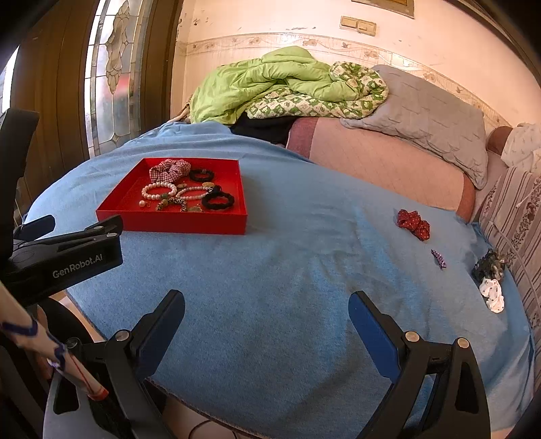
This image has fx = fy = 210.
I want to know how far the surface at (x=441, y=187) is from the surface at (x=178, y=213).
A. 422 millimetres
B. 832 millimetres
C. 1639 millimetres
B. 832 millimetres
I'm trying to tell which is farther from the camera, the surface at (x=375, y=81) or the surface at (x=208, y=131).
A. the surface at (x=375, y=81)
B. the surface at (x=208, y=131)
B. the surface at (x=208, y=131)
What's the distance to the surface at (x=441, y=187) from the camera position?
A. 2256 millimetres
B. 550 millimetres
C. 1114 millimetres
B. 550 millimetres
Is the surface at (x=247, y=108) further away from the camera than the surface at (x=178, y=213)?
A. No
B. Yes
B. Yes
